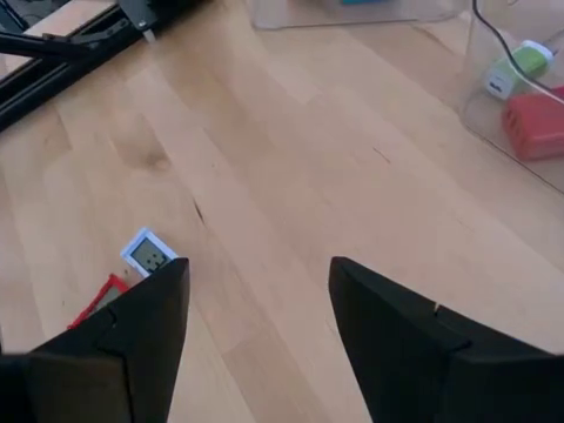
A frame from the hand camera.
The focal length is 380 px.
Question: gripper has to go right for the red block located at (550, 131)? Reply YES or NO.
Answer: YES.

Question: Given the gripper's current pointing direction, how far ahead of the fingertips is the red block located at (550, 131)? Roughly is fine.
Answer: Approximately 18 cm.

